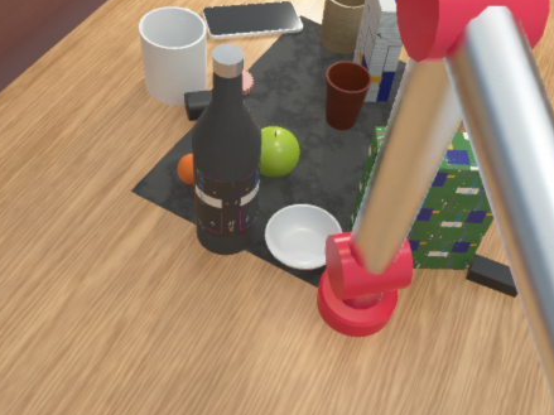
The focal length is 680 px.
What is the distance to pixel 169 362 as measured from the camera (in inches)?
31.38

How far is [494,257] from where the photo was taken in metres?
0.909

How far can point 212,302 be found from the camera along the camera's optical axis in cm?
84.6

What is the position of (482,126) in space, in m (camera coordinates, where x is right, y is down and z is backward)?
(0.128, -0.051, -0.411)

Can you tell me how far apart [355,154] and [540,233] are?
0.636 m

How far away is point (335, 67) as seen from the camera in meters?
0.991

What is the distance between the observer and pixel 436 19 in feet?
1.391

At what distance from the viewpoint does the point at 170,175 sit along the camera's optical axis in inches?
37.70

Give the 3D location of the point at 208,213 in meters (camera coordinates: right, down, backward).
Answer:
(-0.079, 0.007, -0.822)

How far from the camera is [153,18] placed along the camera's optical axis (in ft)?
3.291

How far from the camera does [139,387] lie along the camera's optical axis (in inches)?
30.63

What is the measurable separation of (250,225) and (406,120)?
362 mm

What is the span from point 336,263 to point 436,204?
0.448ft

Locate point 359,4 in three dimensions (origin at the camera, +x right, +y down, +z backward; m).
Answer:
(0.137, -0.341, -1.128)

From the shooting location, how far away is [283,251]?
2.916ft
